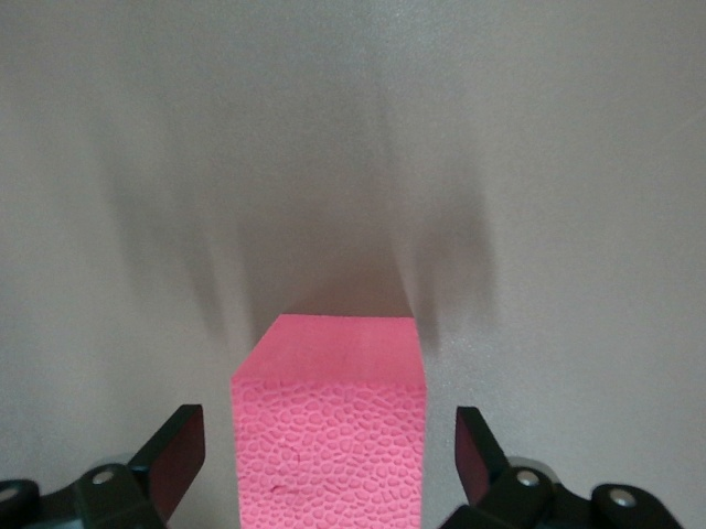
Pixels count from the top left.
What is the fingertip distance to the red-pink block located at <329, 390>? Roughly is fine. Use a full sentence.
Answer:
The Euclidean distance from the gripper fingertips to the red-pink block located at <329, 390> is 2 inches.
